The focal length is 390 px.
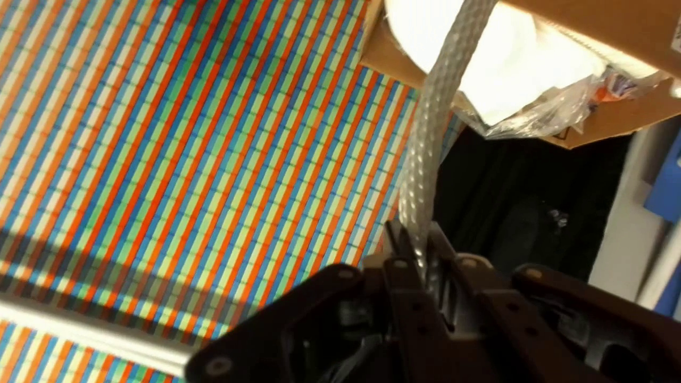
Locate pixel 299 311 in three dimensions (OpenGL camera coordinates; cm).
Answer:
(-1.1, -3.0, -10.1)

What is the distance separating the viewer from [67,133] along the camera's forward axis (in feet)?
2.641

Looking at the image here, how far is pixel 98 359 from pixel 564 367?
3.360 feet

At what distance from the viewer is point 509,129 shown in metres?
0.614

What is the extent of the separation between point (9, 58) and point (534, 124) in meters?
0.978

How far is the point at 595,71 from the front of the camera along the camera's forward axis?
0.508 m

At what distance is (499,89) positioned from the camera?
1.885 feet

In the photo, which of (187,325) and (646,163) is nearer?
(187,325)

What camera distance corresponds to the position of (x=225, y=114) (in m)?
0.831

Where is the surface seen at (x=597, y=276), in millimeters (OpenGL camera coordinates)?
(708, -231, -1083)

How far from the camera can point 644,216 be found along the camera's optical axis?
1105mm

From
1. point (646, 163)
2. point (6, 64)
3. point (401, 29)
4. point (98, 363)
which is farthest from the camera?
point (646, 163)

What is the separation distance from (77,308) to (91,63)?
526mm

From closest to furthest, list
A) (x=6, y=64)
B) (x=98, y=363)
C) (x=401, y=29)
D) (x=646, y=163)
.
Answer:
(x=401, y=29)
(x=6, y=64)
(x=98, y=363)
(x=646, y=163)

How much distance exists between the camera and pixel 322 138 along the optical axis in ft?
2.780

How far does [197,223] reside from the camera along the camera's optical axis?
33.61 inches

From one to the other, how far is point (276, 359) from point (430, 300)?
0.041m

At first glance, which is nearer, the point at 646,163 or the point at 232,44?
the point at 232,44

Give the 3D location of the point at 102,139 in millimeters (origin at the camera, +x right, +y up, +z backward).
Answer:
(-499, 113, -815)

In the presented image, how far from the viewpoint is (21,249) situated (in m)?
0.821

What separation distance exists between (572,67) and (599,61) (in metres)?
0.033

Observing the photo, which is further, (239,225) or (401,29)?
(239,225)

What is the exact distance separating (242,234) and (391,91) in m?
0.453
